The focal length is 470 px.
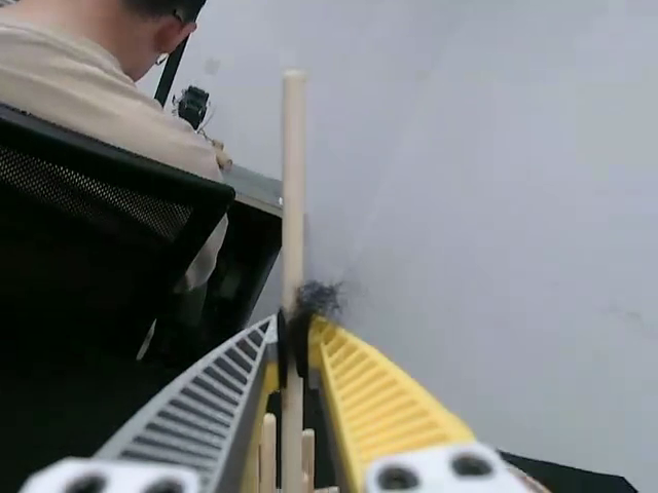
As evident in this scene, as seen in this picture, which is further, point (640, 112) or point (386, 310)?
point (386, 310)

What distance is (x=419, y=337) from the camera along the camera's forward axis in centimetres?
128.7

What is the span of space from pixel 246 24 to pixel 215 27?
0.393ft

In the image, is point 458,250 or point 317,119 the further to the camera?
point 317,119

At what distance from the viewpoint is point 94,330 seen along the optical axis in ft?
1.932

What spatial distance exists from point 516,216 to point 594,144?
222mm

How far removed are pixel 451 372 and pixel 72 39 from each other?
1.008 metres

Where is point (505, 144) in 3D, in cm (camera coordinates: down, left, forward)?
(-25.7, -50.3, 125.3)

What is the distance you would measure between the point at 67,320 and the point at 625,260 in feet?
2.934

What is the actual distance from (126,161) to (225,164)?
1.426m

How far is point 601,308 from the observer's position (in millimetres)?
842

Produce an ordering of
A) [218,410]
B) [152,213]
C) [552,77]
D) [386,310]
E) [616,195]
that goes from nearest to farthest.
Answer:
[218,410], [152,213], [616,195], [552,77], [386,310]

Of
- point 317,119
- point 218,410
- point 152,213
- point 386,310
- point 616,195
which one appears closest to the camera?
point 218,410

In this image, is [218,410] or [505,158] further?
[505,158]

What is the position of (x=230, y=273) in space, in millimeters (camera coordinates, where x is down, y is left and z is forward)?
(133, 344, 1849)

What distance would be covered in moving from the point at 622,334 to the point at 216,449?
898 mm

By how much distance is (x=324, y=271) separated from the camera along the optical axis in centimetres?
193.2

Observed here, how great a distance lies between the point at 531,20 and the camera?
1.339 m

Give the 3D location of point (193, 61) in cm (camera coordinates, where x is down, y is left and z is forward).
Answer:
(-70.6, 48.6, 184.3)

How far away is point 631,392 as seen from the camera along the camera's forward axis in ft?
2.441

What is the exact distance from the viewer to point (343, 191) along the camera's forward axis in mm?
1902

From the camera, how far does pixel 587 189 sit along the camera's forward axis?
3.162 ft

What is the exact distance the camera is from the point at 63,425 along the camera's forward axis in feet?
1.157
